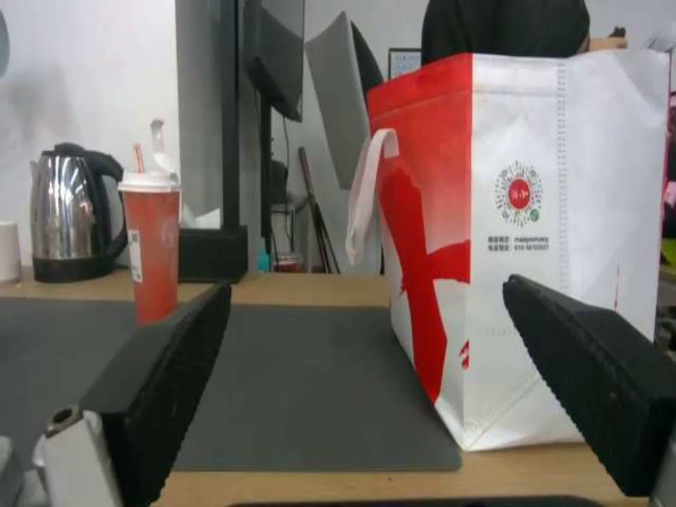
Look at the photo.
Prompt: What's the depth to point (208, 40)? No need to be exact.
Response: 1015 mm

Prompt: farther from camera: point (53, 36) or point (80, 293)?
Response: Point (53, 36)

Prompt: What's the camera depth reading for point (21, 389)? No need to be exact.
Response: 394 mm

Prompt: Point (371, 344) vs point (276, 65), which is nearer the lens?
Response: Point (371, 344)

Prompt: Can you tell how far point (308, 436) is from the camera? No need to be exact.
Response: 349 mm

